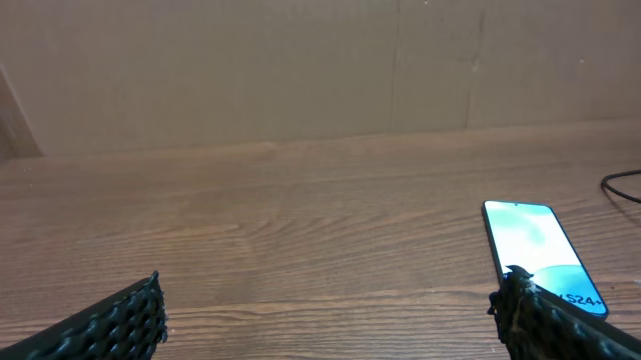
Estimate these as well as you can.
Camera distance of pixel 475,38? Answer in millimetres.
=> 553 mm
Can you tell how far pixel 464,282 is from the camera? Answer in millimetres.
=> 305 mm
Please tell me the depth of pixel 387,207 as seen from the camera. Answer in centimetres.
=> 41.4 cm
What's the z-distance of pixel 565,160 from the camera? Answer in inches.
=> 19.6 in
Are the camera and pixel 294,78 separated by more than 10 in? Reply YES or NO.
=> YES
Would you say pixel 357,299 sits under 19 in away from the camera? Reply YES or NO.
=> YES
